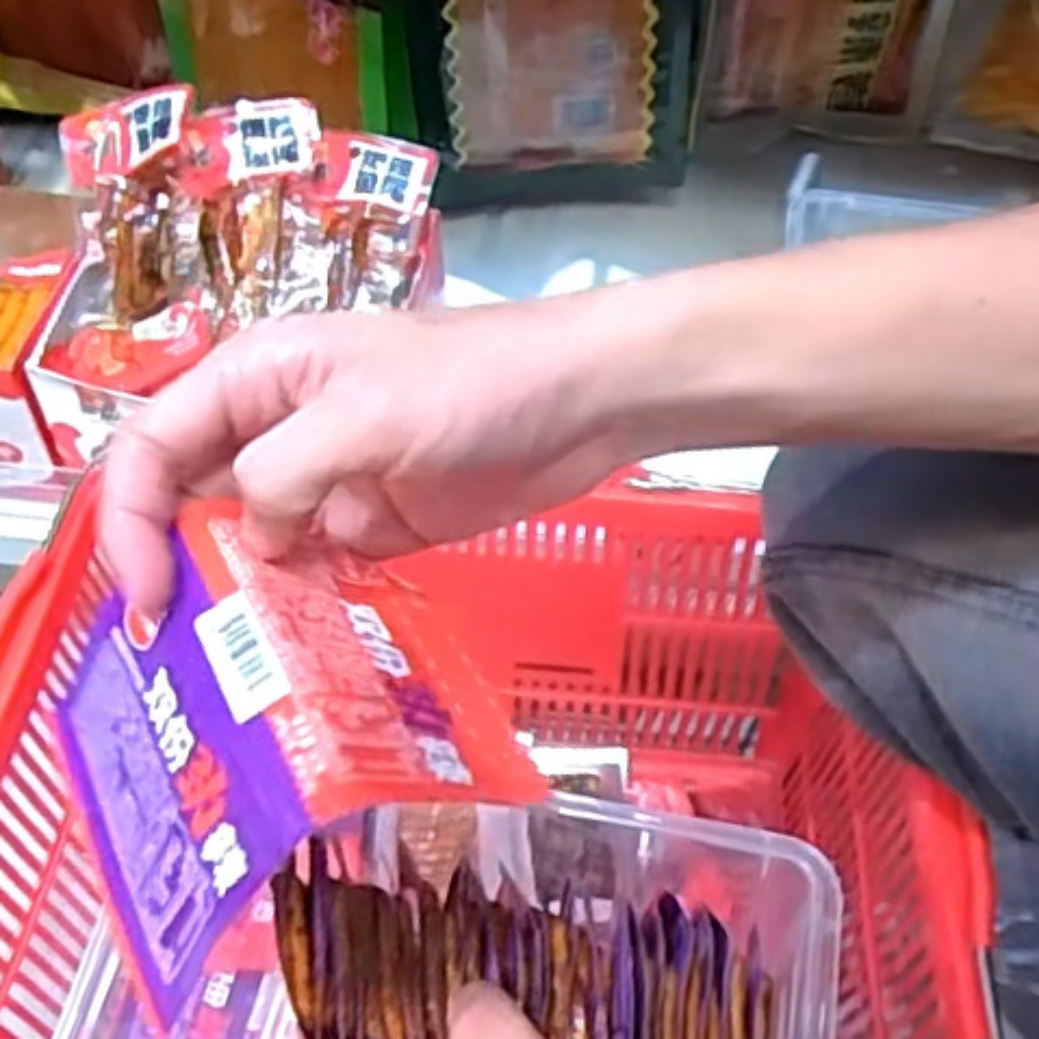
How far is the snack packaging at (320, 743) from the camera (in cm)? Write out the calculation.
Edge pixels: (111, 911), (485, 678)
Actual size: about 10.6 cm
Size in the image = sqrt((485 - 111)^2 + (911 - 678)^2) = 441 px
Focal length: about 1210 px
Depth = focal length * actual size / size in the image = 1210 * 10.6 / 441 = 29.1 cm
